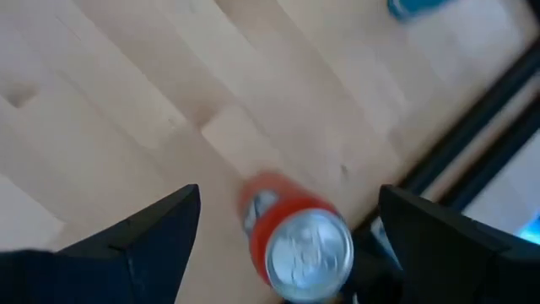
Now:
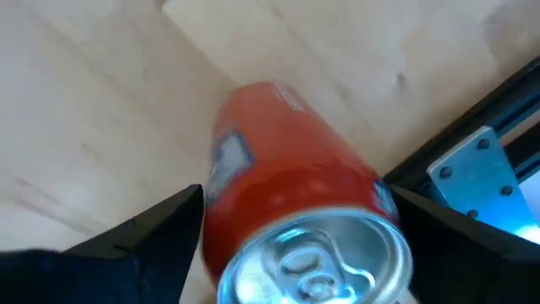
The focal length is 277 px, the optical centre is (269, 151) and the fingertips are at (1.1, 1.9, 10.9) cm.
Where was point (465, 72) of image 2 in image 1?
[383, 165]
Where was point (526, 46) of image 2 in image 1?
[417, 147]
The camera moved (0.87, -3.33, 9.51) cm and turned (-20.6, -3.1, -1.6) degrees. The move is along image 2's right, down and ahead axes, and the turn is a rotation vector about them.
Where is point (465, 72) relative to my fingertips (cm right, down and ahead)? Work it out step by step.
Same point in image 1: (383, 165)
Lens distortion: small
With the camera's turn undone = (383, 165) rotated by (20.6, 3.1, 1.6) degrees = (408, 65)
Parallax in x = 408 − 465 = -57 px
Pixels from centre = 408 − 269 = 139 px
Depth = (focal length × move right − pixels from centre × move ahead) / parallax = (277 × 0.87 − 139 × 9.51) / (-57) = (240.99 − 1321.89) / (-57) = -1080.9 / (-57) = 19.0 cm
Right of the camera ≈ 13.6 cm
Down from the camera ≈ -5.5 cm
From the fingertips = (right, down, depth) − fingertips = (13.6, -5.5, 19.0) − (1.1, 1.9, 10.9) = (12.5, -7.4, 8.1) cm
Between the fingers? no
